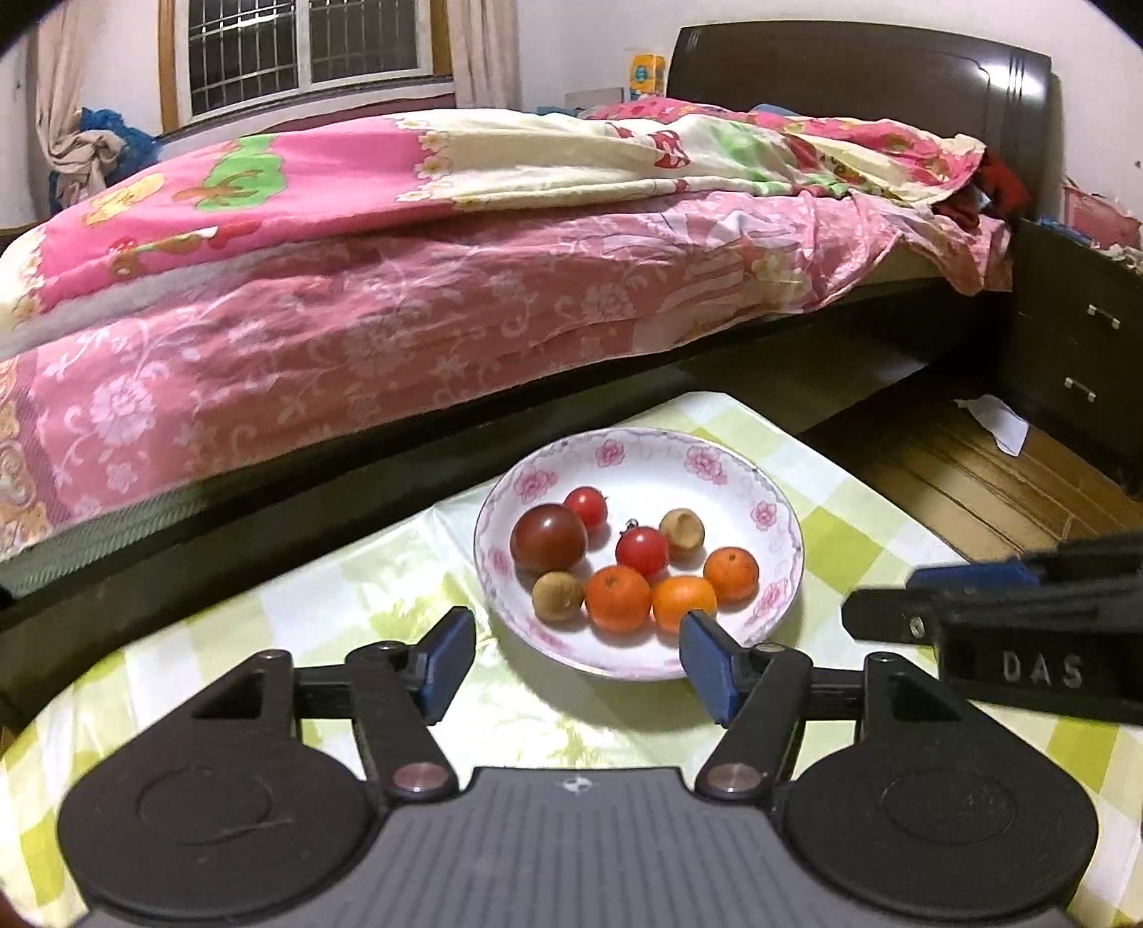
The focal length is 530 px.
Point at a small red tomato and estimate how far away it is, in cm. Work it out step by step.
Location: (585, 500)
Edge pixels: (574, 489), (604, 522)
Apparent size = √((604 − 574)² + (522 − 489)²) = 45 px
True size ≈ 2.6 cm
Distance from the camera = focal length × true size / apparent size = 530 × 2.6 / 45 = 30.6 cm
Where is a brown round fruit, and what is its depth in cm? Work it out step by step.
Location: (549, 536)
Edge pixels: (510, 543), (585, 532)
Apparent size = √((585 − 510)² + (543 − 532)²) = 76 px
True size ≈ 4.1 cm
Distance from the camera = focal length × true size / apparent size = 530 × 4.1 / 76 = 28.6 cm
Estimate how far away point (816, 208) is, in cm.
49.1
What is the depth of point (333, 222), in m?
0.269
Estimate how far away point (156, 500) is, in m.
0.252
